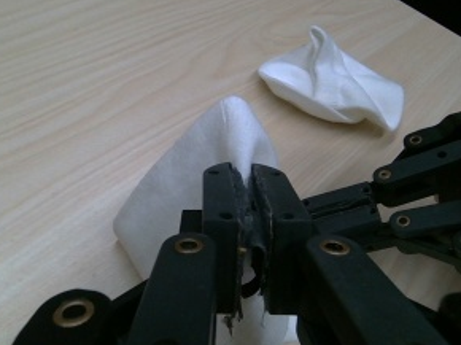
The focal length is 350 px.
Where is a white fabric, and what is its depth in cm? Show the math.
Position in the image: (315, 77)
Opposite edges: (287, 53), (393, 130)
Span in pixels = sqrt((393 - 287)**2 + (130 - 53)**2) = 131 px
Real span ~ 9.5 cm
Distance from the camera = focal length * real span / span in pixels = 350 * 9.5 / 131 = 25.4 cm
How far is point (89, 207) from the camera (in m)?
0.169
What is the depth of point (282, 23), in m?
0.313
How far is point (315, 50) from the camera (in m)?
0.246
